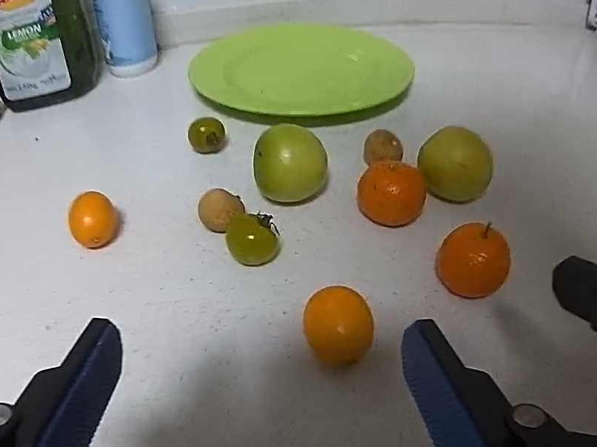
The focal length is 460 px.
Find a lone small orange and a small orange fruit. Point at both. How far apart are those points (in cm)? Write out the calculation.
Lone small orange: at (93, 219), depth ≈ 26.3 cm
Small orange fruit: at (338, 323), depth ≈ 19.4 cm
Offset in the image plane ≈ 14.2 cm
Depth offset = 26.3 - 19.4 = 6.9 cm
Distance = √(offset in the image plane² + depth offset²) = √(14.2² + 6.9²) = 15.8 cm
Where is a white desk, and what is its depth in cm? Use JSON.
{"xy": [193, 444], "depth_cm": 18.0}
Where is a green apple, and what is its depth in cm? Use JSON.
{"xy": [454, 164], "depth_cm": 26.5}
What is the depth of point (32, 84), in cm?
42.0
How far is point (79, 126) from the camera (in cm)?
40.3
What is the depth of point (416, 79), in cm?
43.6
